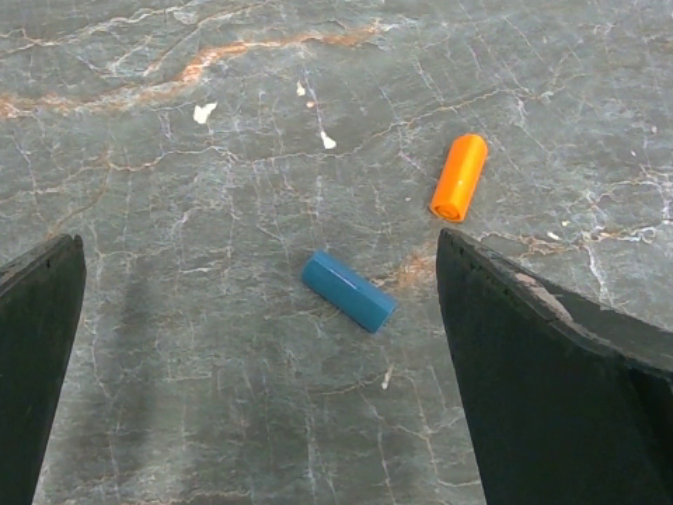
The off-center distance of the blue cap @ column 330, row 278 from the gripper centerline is 2 centimetres right.
